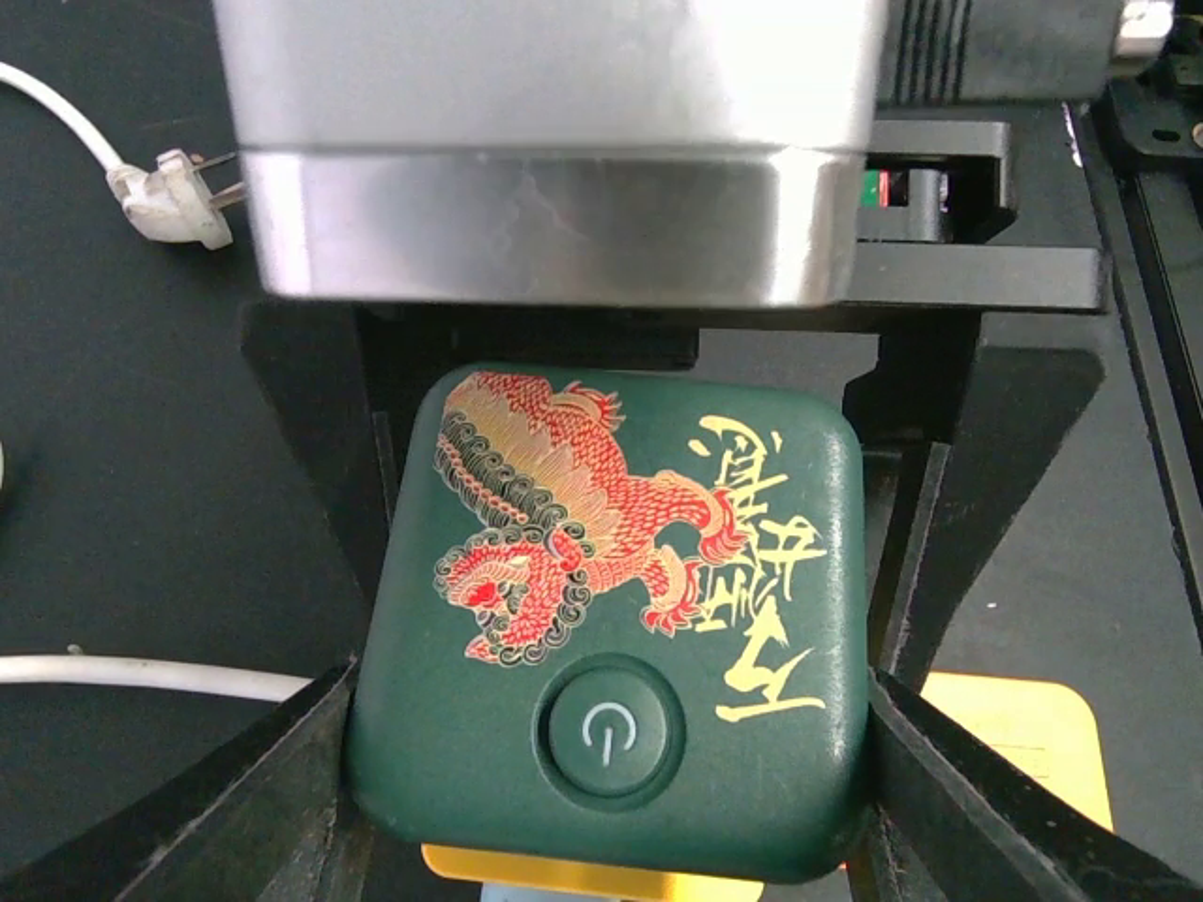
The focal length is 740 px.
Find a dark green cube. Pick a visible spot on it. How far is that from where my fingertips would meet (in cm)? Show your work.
Where the fingertips would meet: at (607, 711), depth ≈ 9.6 cm
Dark green cube: at (615, 656), depth ≈ 8.1 cm
Forward = object depth − fingertip depth = 8.1 − 9.6 = -1.5 cm
Right of the fingertips ≈ 0.1 cm
Down from the fingertips ≈ -1.1 cm
Total distance = √(forward² + right² + down²) = √((-1.5)² + 0.1² + (-1.1)²) = 1.9 cm
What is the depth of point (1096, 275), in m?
0.092
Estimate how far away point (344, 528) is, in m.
0.117
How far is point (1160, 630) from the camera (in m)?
0.229
